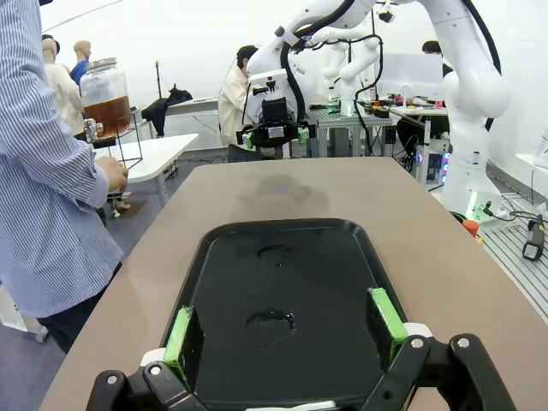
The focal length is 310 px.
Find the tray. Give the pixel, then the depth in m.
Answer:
(206, 248), 0.484 m

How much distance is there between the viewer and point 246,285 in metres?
0.408

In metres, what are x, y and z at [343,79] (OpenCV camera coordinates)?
(0.500, -1.146, 2.257)

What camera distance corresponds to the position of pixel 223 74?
3893mm

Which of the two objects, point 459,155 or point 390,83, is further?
point 390,83

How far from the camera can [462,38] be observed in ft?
1.719

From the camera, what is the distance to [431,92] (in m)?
2.119

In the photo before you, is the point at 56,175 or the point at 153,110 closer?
the point at 56,175

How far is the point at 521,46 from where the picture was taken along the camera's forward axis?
1.926 metres

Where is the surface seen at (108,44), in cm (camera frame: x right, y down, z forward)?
(-254.5, -262.3, 350.3)

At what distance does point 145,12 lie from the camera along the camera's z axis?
10.913 ft

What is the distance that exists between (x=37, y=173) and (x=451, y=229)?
0.701 m

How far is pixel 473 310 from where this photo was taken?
0.333 metres

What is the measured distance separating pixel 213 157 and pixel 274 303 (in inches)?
162.77

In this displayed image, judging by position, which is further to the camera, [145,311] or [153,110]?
[153,110]

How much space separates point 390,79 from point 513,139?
58.35 inches

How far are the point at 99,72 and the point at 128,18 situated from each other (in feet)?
12.808

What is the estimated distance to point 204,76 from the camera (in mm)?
3891
